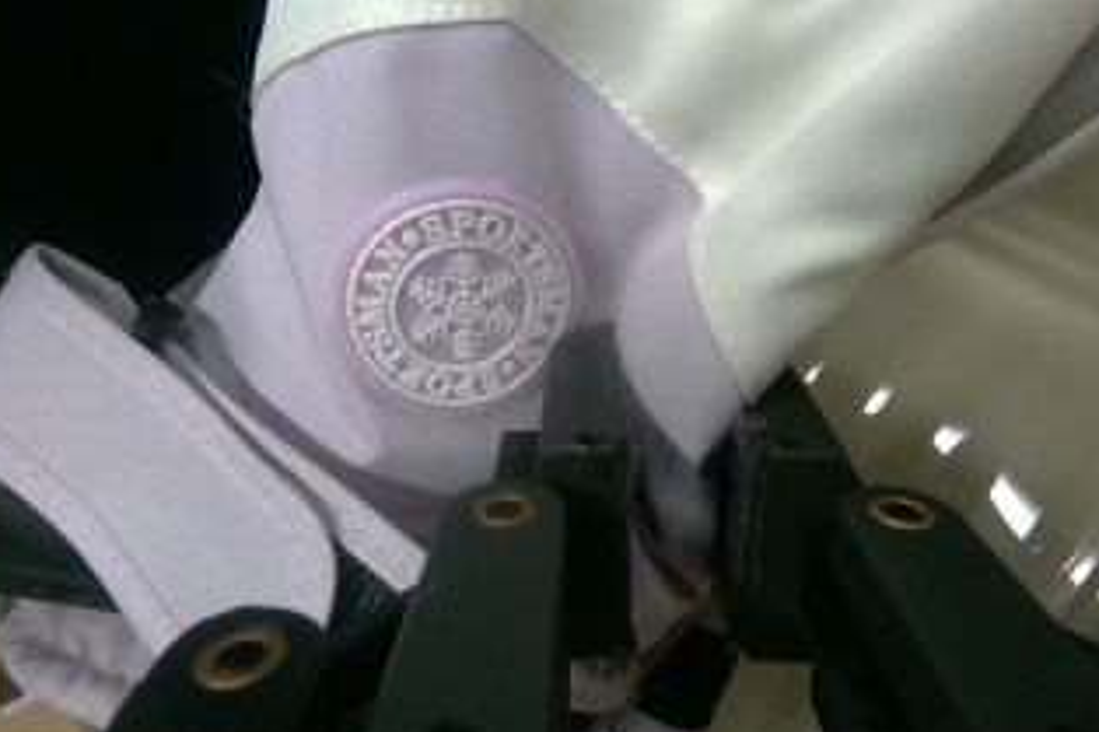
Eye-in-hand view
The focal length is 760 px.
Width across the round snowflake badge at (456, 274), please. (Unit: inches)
around 1.0 in

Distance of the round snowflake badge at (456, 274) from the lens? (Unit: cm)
around 9.0 cm

